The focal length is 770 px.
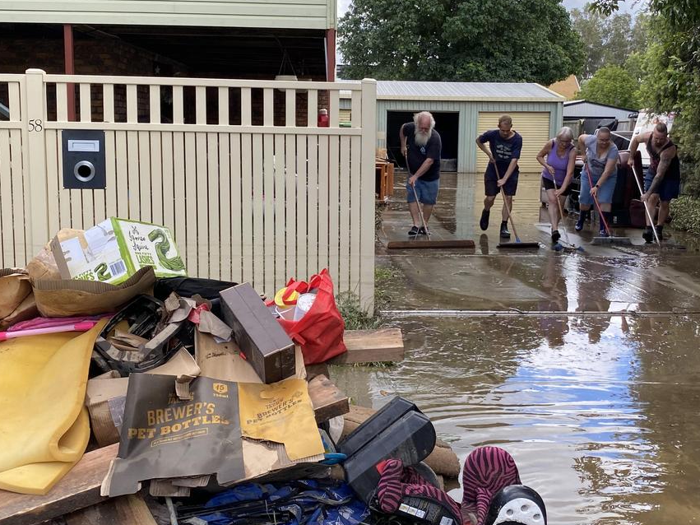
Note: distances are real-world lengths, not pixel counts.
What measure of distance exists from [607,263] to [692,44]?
4.19m

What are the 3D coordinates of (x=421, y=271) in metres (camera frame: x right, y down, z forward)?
(0.78, 0.10, 8.36)

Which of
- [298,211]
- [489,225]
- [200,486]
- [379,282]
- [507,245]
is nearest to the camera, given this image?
[200,486]

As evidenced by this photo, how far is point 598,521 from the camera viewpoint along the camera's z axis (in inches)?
131

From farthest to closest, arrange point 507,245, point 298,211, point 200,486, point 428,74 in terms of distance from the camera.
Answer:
1. point 428,74
2. point 507,245
3. point 298,211
4. point 200,486

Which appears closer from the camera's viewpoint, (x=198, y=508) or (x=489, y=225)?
(x=198, y=508)

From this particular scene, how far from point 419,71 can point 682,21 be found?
2776 centimetres

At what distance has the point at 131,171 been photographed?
5.82 meters

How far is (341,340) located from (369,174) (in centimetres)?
231

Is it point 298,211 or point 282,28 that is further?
point 282,28

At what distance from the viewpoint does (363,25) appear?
36.3 m

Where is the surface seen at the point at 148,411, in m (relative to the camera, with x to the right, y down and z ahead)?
(-0.78, 0.58, 3.01)

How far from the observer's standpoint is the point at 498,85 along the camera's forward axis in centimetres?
2884

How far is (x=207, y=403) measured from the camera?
313cm

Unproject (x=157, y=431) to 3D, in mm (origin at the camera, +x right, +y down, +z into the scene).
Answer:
(-737, 648, 2995)

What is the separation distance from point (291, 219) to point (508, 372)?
1993mm

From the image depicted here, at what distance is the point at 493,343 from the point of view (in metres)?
5.84

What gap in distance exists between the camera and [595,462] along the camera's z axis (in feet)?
12.7

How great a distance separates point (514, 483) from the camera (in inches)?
132

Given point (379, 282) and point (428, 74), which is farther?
point (428, 74)

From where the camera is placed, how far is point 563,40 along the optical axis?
37342 millimetres

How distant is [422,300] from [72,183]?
315 centimetres

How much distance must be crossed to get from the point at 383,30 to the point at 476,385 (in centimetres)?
3287
